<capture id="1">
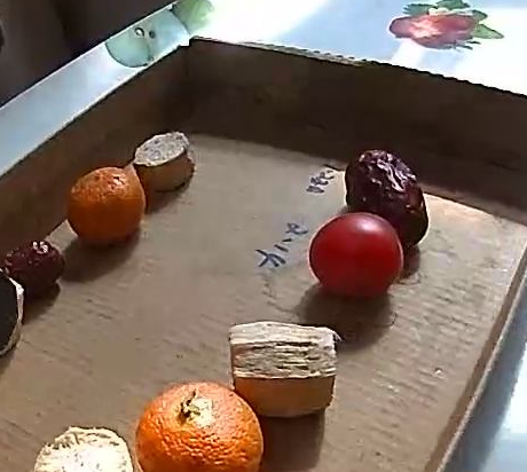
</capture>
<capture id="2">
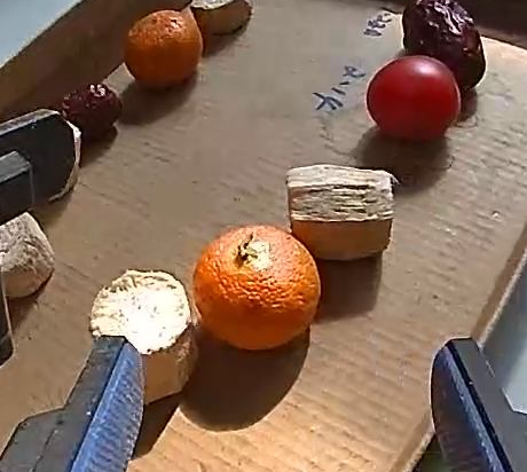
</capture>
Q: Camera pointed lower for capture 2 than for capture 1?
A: yes
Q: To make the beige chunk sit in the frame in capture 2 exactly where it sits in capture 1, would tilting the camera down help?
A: no
